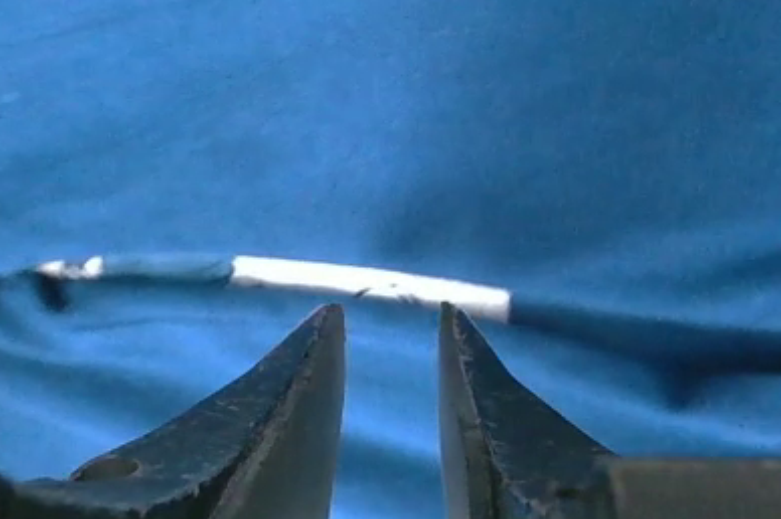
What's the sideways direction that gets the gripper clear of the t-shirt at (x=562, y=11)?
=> Left
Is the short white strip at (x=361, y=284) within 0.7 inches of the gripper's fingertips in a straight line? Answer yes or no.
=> No
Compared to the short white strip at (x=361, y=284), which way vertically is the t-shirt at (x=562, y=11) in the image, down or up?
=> Up
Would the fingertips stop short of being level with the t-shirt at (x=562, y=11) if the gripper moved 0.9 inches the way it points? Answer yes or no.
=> Yes
